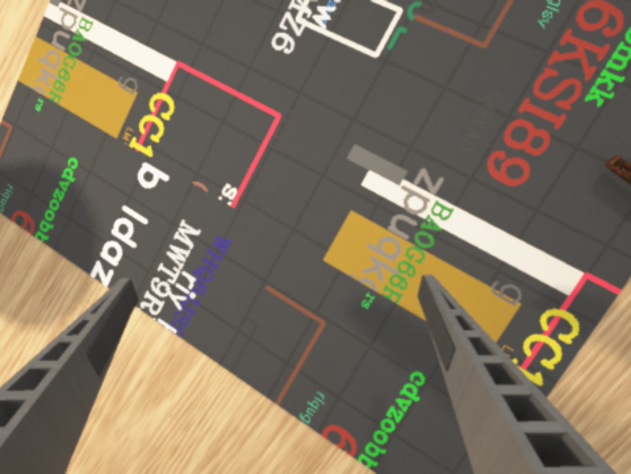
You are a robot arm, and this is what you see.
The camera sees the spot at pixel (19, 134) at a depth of 21.3 centimeters.
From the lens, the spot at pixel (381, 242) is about 17.5 centimeters away.
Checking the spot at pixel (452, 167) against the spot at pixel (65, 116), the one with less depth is the spot at pixel (452, 167).
